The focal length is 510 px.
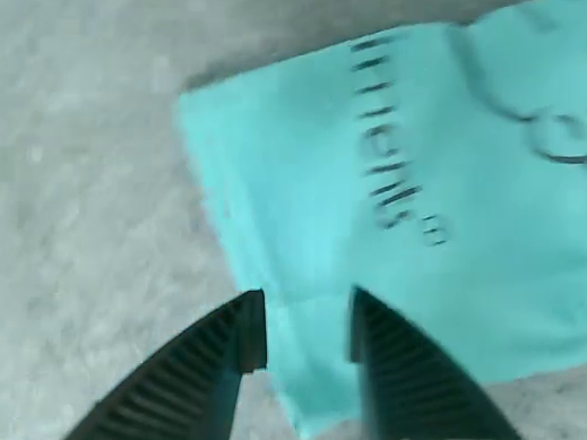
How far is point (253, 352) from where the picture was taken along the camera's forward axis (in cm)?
12.4

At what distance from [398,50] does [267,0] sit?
0.157 feet

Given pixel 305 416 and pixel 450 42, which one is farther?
pixel 305 416

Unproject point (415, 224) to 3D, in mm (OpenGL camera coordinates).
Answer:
(47, -2, -196)

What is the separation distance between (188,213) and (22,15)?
8.7 cm

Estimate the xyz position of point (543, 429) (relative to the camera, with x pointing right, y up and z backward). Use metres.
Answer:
(0.116, -0.097, -0.238)

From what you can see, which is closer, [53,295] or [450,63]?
[450,63]

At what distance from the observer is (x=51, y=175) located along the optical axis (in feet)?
0.628

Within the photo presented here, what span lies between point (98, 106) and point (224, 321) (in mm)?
105

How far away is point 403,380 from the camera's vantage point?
9.7 cm

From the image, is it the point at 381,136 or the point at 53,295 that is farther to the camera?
the point at 53,295

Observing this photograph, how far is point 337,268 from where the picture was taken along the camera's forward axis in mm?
202

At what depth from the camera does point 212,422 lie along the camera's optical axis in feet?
0.305

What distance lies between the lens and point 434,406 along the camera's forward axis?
89 millimetres

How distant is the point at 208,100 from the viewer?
182 millimetres

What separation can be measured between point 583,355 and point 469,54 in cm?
13.6

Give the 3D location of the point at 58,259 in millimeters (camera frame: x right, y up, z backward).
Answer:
(-93, -16, -204)

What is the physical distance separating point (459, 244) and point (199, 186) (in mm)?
103

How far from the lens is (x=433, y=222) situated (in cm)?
19.6

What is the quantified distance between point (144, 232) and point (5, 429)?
12.2 cm

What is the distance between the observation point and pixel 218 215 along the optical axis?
19.7 centimetres
